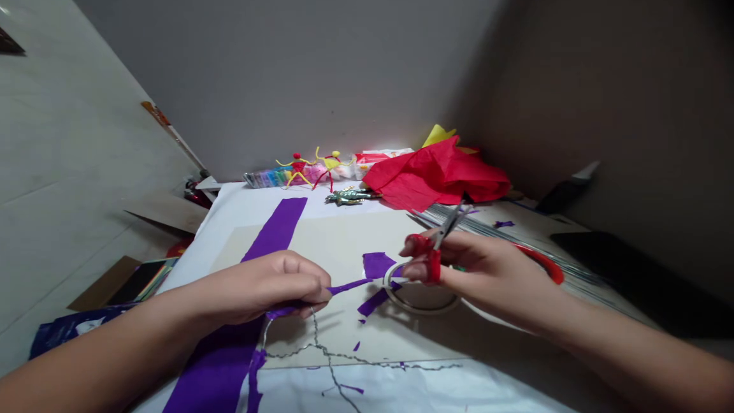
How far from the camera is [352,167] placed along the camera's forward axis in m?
0.545

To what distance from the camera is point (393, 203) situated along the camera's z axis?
43.2cm

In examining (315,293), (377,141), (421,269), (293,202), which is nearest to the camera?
(315,293)

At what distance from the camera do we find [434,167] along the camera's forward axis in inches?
17.81

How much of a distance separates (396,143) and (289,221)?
42.1cm

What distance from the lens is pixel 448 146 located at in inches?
17.83

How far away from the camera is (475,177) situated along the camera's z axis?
0.427 metres

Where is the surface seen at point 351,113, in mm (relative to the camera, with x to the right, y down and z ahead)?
(-50, -347, 581)

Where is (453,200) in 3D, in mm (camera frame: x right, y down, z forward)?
(168, -13, 438)

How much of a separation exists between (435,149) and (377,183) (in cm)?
15.1

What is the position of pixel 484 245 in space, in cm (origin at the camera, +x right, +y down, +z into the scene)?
(8.6, 4.0, 16.6)

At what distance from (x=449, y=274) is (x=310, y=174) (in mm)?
478

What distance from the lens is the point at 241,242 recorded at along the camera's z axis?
0.328 meters

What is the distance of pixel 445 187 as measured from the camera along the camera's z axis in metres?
0.449

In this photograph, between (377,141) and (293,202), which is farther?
(377,141)

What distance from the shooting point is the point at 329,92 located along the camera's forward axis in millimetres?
581

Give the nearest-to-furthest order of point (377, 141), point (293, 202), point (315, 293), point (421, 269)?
point (315, 293), point (421, 269), point (293, 202), point (377, 141)

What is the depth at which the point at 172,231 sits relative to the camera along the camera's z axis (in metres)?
1.217

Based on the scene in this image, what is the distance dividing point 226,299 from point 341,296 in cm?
16.5

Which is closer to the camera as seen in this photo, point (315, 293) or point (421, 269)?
point (315, 293)

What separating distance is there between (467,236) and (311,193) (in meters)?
0.407

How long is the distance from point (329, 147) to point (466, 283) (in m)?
0.550
